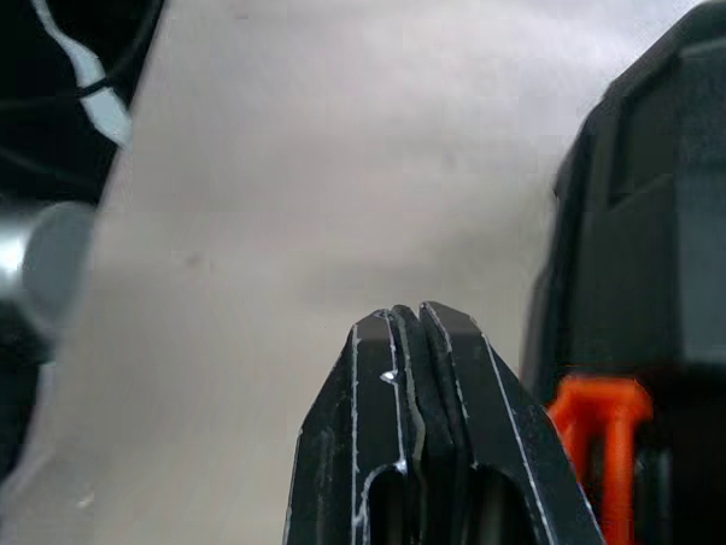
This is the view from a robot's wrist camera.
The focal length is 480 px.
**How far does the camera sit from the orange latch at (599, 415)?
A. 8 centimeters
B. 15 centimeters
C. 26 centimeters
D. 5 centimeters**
A.

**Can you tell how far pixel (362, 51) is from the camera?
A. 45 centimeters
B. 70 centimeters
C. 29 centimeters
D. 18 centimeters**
D.

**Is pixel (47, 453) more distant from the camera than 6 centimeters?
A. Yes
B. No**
A.

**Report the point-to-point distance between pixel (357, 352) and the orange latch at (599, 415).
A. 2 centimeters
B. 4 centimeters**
B.

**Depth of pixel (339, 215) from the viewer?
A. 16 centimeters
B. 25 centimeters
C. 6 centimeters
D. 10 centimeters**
A.

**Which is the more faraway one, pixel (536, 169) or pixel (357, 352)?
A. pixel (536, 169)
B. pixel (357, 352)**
A.

